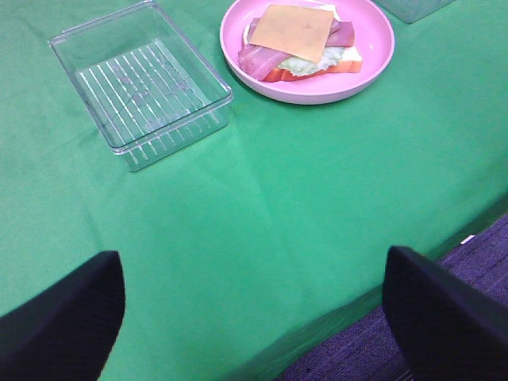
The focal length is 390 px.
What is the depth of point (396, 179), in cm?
40.6
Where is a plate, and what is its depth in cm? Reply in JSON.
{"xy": [375, 40], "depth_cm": 49.5}
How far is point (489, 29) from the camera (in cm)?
52.7
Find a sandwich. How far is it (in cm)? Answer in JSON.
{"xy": [295, 43], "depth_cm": 46.2}
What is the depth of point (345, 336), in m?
1.051
